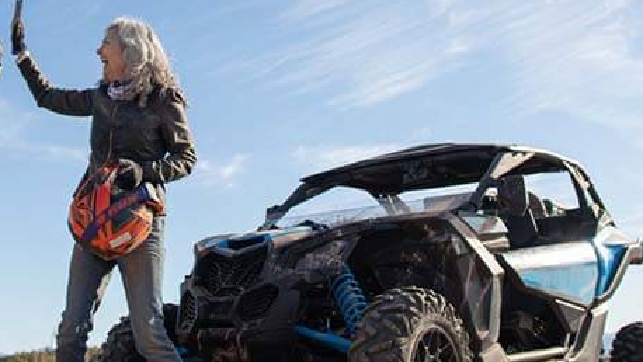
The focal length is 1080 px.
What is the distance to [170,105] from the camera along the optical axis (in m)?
5.95

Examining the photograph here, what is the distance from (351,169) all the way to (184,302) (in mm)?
2044

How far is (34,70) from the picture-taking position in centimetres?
633

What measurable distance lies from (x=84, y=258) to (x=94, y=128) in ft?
2.46

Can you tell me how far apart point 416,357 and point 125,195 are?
1.81 meters

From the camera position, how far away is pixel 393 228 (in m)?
6.90

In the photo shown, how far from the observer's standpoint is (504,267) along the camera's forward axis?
7.08 m

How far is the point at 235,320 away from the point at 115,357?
1030mm

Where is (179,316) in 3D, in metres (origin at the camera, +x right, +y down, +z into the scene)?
(-0.89, 0.84, 6.70)

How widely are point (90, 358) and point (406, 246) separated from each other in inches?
720

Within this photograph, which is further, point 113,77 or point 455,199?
point 455,199

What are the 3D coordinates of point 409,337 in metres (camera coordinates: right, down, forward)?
(0.45, 0.82, 5.77)

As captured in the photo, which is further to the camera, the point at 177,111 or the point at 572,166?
the point at 572,166

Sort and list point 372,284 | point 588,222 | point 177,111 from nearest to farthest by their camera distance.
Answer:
1. point 177,111
2. point 372,284
3. point 588,222

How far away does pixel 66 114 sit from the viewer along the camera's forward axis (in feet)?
20.7

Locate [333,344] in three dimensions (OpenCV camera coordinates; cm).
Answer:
(6, 94, 627)

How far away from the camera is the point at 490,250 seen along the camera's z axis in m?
7.06

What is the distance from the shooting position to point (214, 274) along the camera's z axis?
672 centimetres

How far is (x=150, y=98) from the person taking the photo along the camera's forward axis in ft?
19.6

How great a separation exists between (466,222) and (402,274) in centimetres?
56

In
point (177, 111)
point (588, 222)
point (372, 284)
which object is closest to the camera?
point (177, 111)

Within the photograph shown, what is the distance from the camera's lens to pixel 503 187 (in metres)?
7.28

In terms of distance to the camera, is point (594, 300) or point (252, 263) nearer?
point (252, 263)
